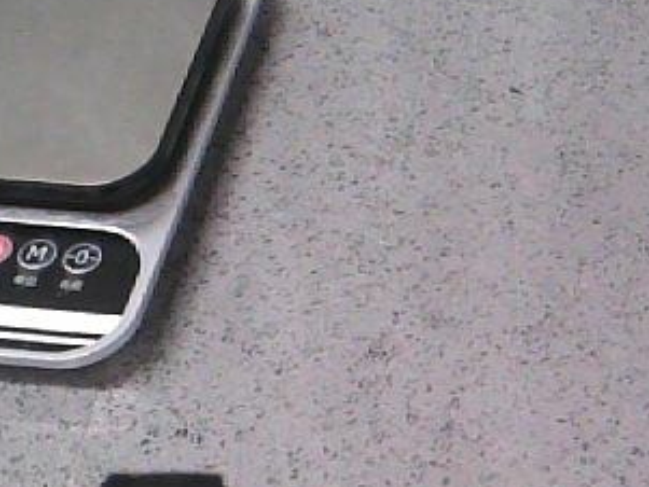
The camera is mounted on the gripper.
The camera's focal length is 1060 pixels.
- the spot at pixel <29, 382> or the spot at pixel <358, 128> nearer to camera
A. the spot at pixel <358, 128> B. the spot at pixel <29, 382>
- B
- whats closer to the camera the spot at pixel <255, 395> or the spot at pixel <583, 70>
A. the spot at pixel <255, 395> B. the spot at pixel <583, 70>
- A
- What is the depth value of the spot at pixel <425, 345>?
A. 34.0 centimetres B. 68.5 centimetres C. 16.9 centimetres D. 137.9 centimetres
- A
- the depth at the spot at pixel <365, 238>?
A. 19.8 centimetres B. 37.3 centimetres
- B
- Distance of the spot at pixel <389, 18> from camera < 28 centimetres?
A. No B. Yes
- A
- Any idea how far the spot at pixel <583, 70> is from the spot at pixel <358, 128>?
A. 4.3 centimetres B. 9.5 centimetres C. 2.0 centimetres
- B
